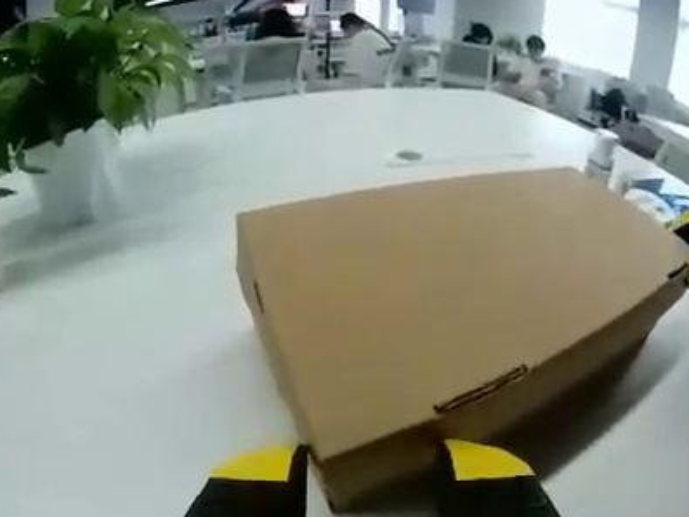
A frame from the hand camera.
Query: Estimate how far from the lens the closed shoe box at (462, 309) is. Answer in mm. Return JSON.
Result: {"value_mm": 140}
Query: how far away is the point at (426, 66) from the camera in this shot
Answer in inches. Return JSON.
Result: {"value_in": 128.1}
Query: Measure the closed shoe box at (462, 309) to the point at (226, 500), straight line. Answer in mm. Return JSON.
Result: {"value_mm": 110}
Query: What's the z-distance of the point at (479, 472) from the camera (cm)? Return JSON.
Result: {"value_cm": 7.9}
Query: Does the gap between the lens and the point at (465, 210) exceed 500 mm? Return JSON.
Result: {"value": false}
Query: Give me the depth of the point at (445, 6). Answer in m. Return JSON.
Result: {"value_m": 5.191}
